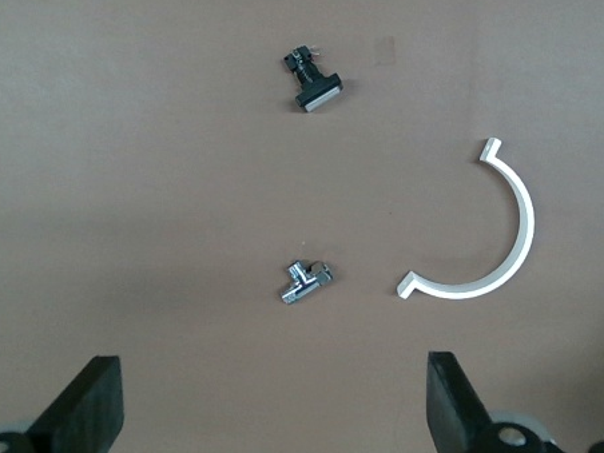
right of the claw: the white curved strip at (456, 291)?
yes
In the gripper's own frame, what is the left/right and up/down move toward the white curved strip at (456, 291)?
0.165m to the right; 0.101m down
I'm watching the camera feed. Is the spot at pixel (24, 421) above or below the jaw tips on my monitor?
below
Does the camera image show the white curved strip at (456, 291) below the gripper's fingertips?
no
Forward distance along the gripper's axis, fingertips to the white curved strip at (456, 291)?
roughly 0.379m
